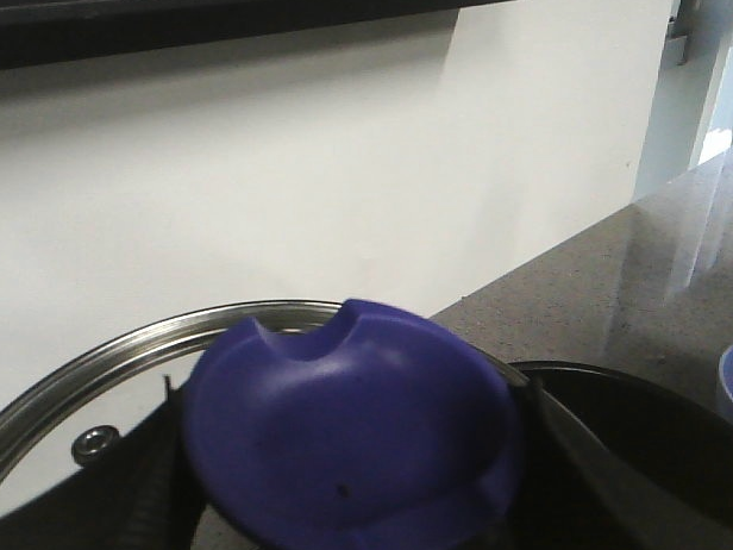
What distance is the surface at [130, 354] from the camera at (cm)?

17.1cm.

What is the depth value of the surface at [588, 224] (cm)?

77.5cm.

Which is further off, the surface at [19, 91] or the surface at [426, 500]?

The surface at [19, 91].

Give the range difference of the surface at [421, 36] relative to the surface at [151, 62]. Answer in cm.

13.0cm.

